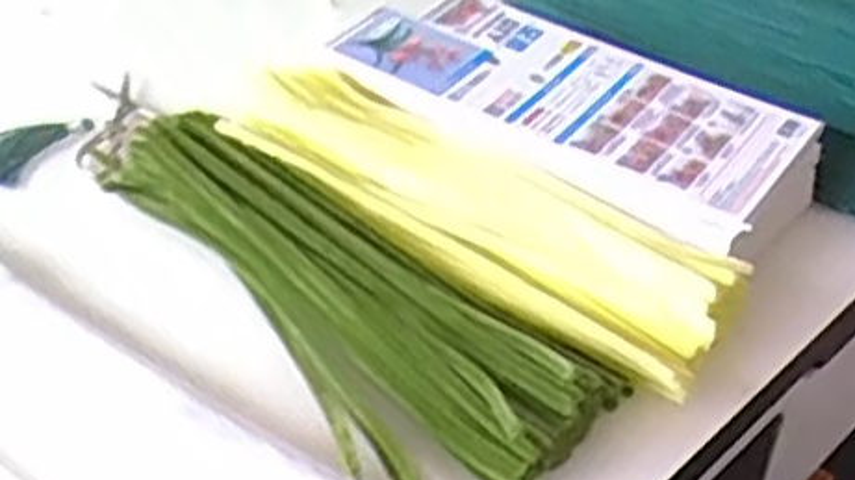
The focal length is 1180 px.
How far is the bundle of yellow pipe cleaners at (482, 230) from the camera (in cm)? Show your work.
Opposite edges: (234, 108), (716, 336)
Real size ≈ 28.2 cm
Size in the image = √((716 − 234)² + (336 − 108)²) = 533 px
Distance from the camera = focal length × real size / size in the image = 1180 × 28.2 / 533 = 62.4 cm
